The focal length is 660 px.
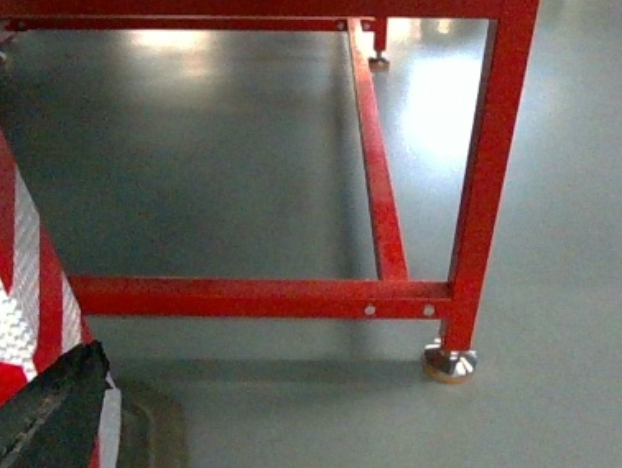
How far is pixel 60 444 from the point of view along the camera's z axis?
0.085 m

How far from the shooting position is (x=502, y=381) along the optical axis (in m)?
0.965

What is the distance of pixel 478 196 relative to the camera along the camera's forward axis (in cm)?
81.1

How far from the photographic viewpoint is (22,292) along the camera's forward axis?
55.6cm

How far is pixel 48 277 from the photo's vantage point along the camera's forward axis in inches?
24.77

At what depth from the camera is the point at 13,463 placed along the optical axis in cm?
7.4

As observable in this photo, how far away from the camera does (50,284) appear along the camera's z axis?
63.2 cm

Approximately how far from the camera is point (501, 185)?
0.806 meters

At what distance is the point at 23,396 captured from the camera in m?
0.084
